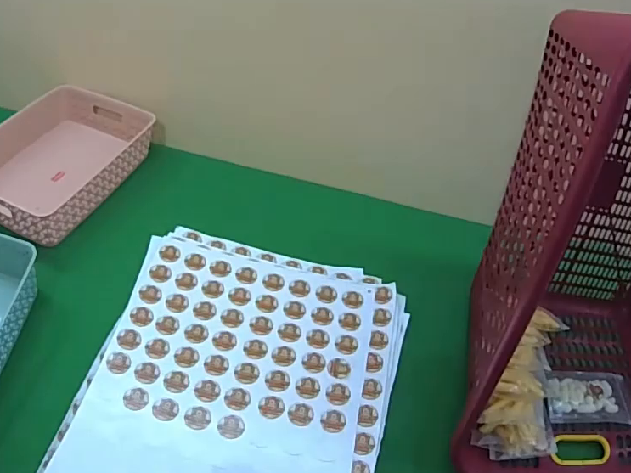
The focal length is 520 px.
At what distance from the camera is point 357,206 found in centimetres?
84.2

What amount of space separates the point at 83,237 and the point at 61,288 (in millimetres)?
100

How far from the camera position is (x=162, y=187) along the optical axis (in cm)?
83.1

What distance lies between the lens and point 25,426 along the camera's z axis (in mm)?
512

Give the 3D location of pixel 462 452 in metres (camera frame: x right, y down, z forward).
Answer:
(0.177, 0.255, 0.559)

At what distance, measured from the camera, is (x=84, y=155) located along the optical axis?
85.2 centimetres

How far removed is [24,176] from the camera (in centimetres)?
76.1

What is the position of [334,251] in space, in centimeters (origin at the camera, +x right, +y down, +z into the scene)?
(2.9, 2.3, 80.1)

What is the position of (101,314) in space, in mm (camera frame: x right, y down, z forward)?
(-279, 109, 645)

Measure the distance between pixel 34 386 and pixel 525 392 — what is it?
581mm

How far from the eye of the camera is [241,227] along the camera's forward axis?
81.2 centimetres

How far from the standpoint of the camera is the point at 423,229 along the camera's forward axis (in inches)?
31.92

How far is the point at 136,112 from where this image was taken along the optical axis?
0.871m

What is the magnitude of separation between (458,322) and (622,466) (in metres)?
0.338

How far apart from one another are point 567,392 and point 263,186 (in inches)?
22.95

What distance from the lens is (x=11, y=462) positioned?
0.476 metres
